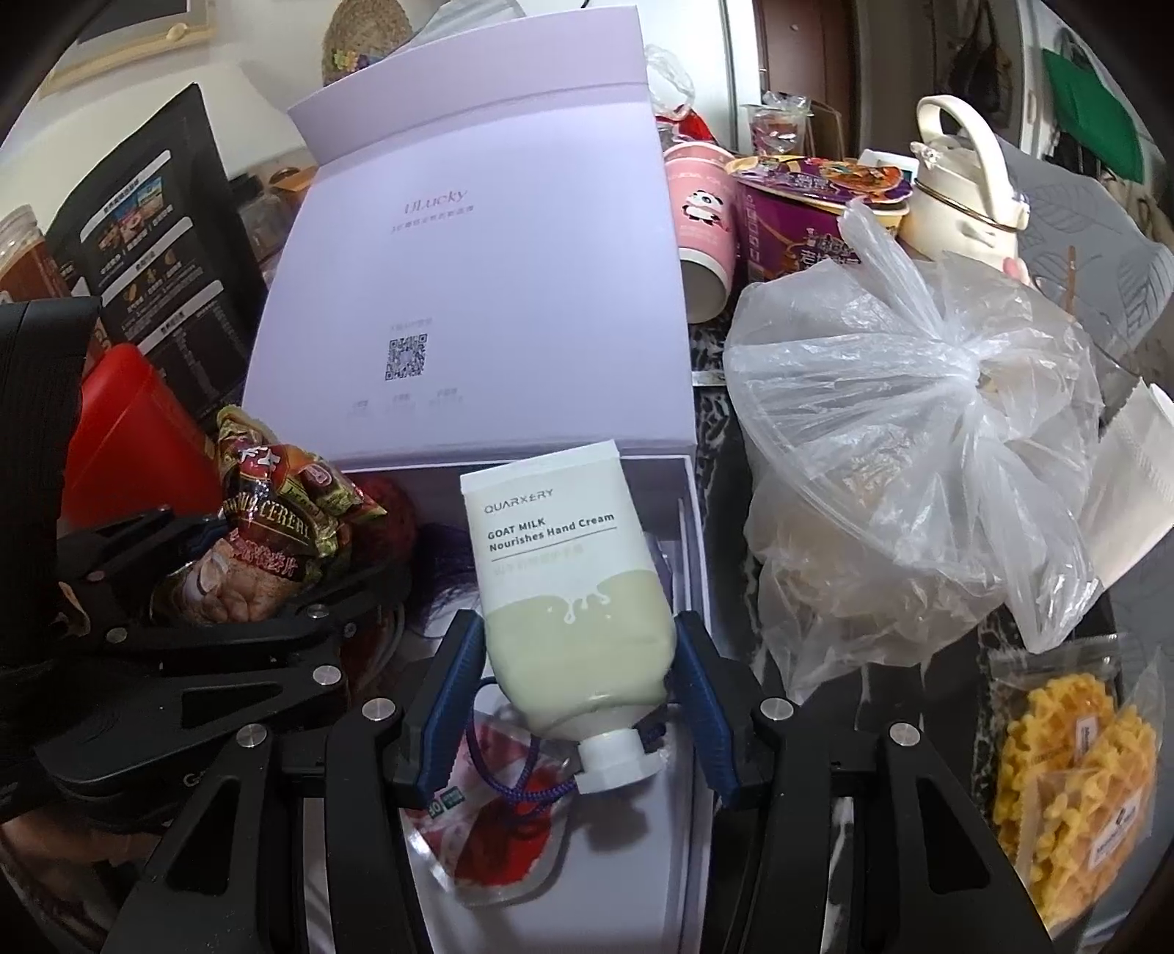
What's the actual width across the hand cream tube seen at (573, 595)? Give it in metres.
~0.047 m
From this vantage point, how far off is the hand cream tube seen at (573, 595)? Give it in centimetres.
~11.4 cm
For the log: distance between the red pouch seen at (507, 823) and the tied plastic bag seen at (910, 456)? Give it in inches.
~6.5 in
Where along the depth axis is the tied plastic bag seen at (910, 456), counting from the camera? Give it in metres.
~0.094 m
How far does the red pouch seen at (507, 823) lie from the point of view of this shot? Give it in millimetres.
~122 mm
